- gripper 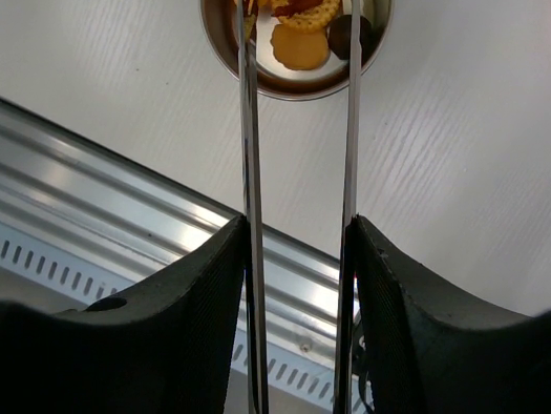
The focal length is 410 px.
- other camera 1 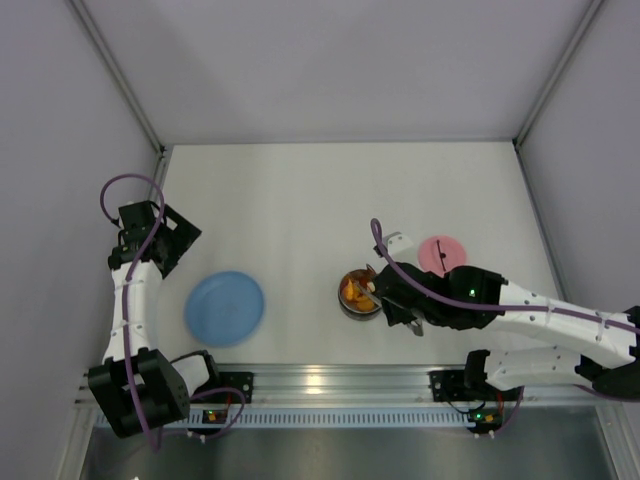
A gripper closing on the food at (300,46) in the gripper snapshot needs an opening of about 0.027 meters.
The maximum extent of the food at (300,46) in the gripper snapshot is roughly 0.041 meters.
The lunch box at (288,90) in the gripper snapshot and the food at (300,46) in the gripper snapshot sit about 0.032 meters from each other.
